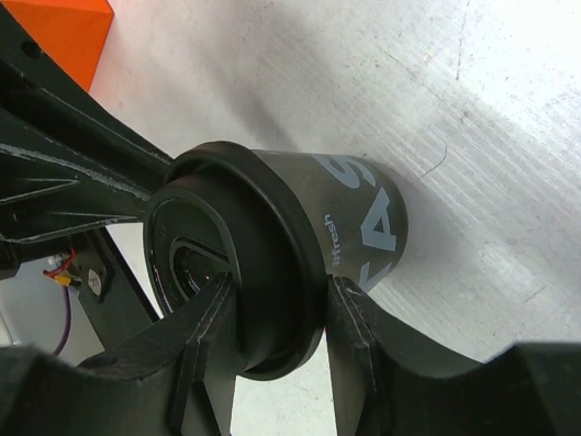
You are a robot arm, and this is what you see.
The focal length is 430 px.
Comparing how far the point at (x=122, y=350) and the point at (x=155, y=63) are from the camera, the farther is the point at (x=155, y=63).
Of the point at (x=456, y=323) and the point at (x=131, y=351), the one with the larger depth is the point at (x=456, y=323).
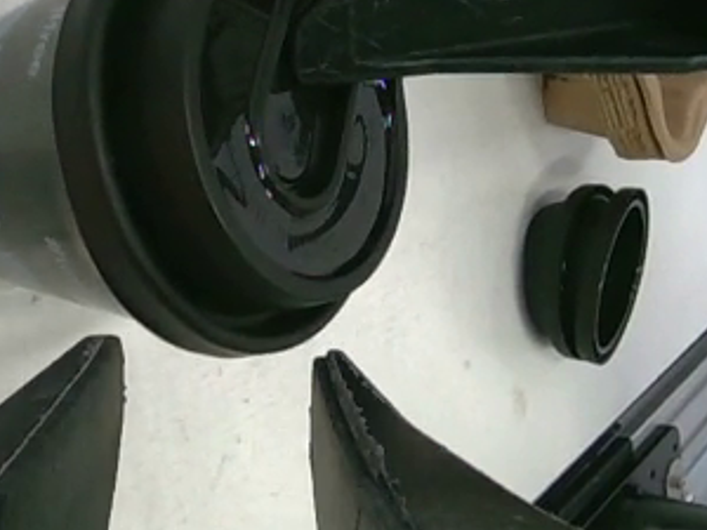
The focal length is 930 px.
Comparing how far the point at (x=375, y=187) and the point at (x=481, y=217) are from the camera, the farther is the point at (x=481, y=217).
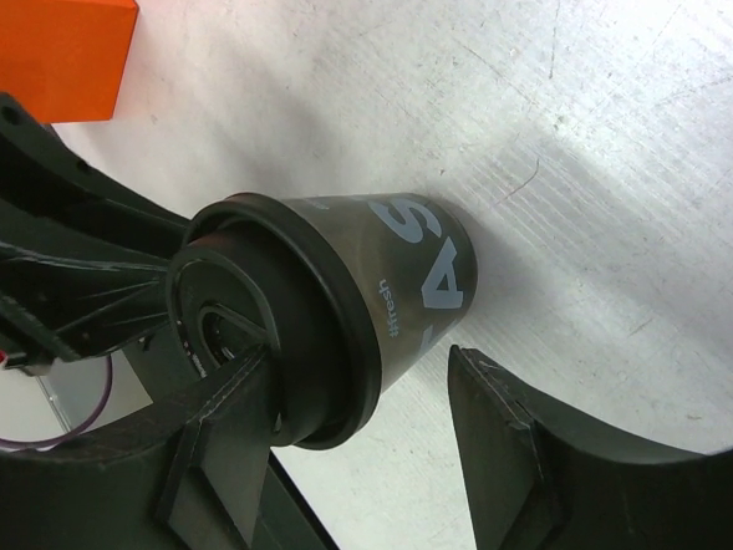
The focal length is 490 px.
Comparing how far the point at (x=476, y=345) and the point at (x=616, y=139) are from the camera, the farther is the point at (x=476, y=345).
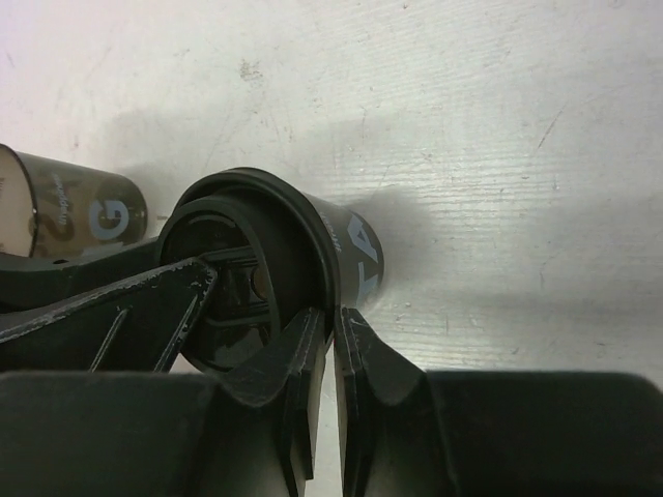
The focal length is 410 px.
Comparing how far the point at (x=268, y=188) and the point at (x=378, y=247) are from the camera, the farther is the point at (x=378, y=247).
